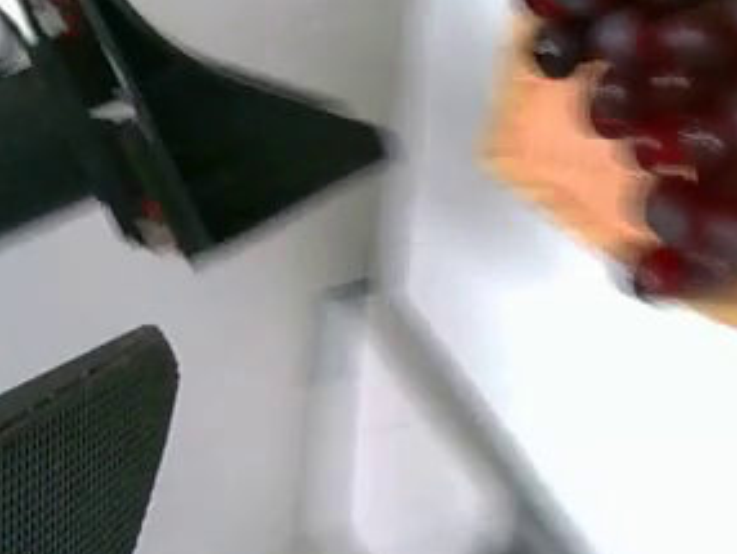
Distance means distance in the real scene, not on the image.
distance pixel 21,86 to pixel 612,310:
25 centimeters.
camera proximity pixel 614,459 vs pixel 21,86:
Pixel 21,86.
depth reading for pixel 612,310:
43 centimeters.
measured distance pixel 552,246 to pixel 581,364:
6 centimeters.
